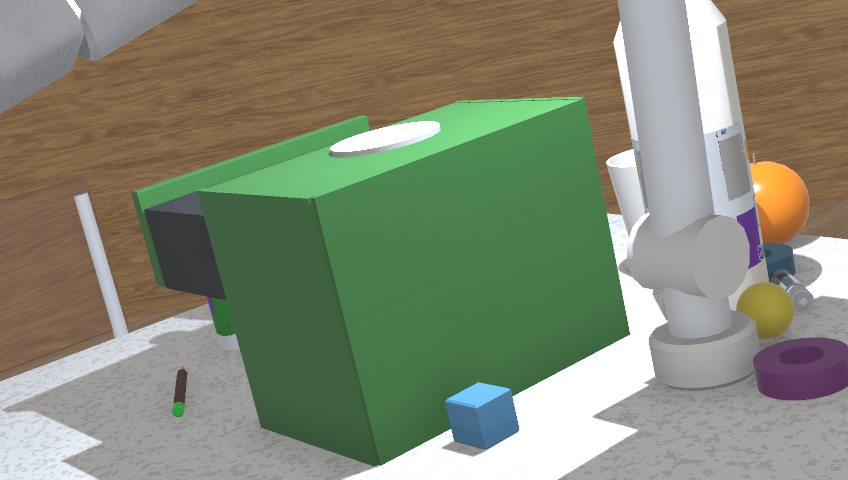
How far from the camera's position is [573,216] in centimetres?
103.5

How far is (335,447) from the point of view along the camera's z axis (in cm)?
97.4

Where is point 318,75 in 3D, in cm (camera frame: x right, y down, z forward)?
(-35.8, -55.8, 450.6)

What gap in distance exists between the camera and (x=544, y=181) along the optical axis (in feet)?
3.326

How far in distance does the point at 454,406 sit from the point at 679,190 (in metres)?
0.217

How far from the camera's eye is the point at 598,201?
105.0 centimetres

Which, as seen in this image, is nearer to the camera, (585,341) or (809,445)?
(809,445)

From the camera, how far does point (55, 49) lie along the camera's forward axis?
2.064 feet

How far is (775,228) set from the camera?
3.885 feet

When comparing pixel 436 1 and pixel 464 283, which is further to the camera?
pixel 436 1

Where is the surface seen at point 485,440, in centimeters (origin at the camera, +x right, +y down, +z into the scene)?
(4.3, 13.9, 92.0)

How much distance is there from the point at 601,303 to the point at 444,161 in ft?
0.644

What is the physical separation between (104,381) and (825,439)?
0.718m

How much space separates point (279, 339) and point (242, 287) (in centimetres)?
5.2

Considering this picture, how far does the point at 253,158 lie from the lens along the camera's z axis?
1192 mm

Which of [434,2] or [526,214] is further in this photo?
[434,2]

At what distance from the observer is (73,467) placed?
107.0 centimetres

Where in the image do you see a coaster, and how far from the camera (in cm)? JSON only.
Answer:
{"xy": [385, 139], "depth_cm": 102.9}
